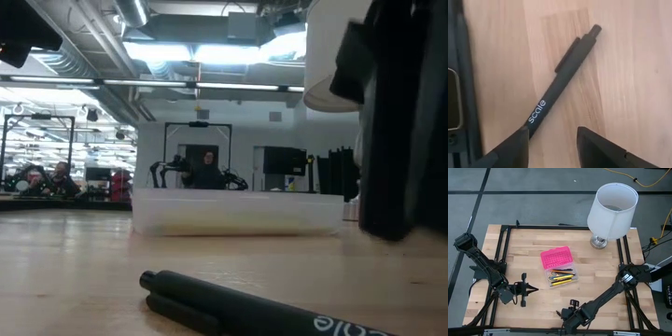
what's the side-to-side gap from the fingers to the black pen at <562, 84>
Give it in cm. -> right 0.8 cm
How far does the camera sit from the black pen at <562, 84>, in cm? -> ~13.3 cm
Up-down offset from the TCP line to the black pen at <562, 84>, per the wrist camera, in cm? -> up 2.2 cm
